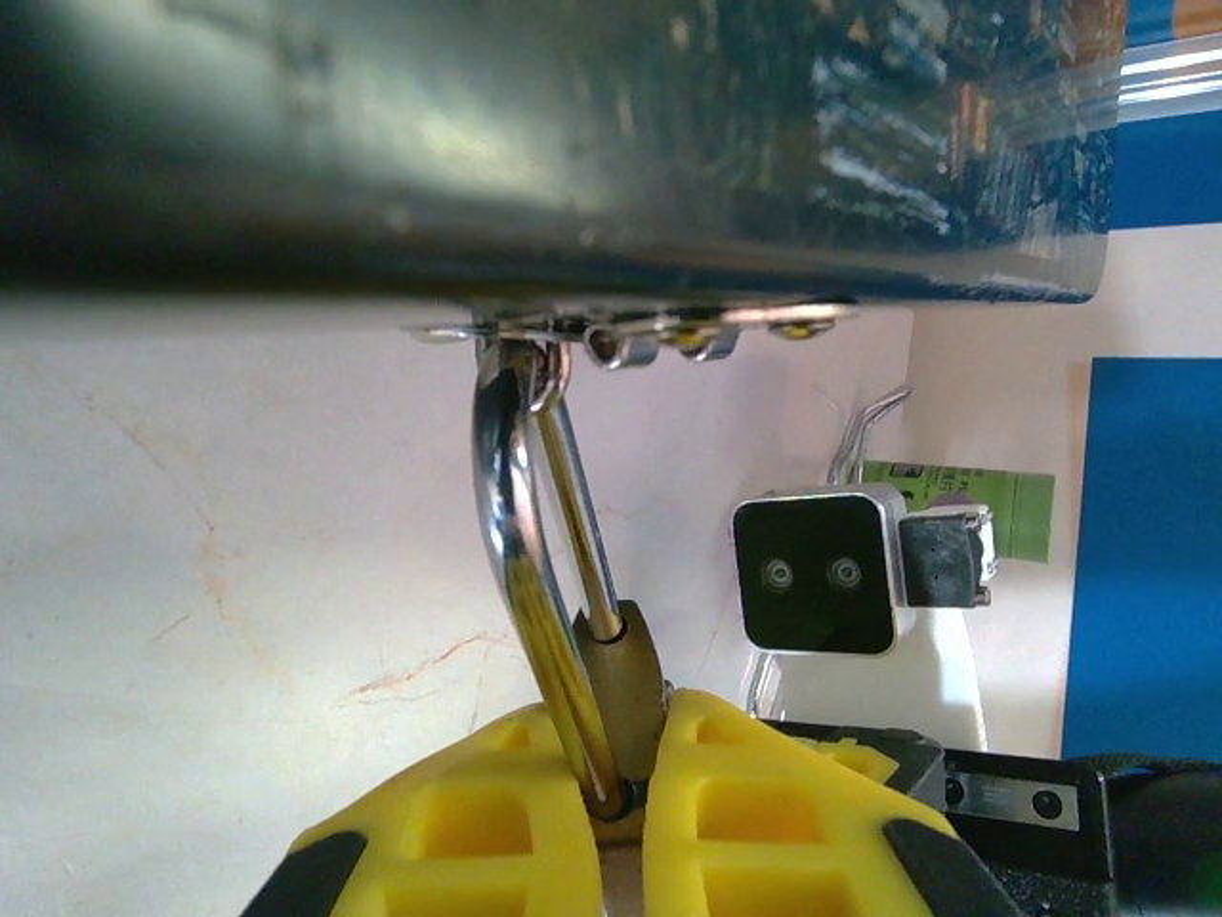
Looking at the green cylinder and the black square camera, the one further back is the green cylinder.
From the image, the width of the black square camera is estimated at 1.6in.
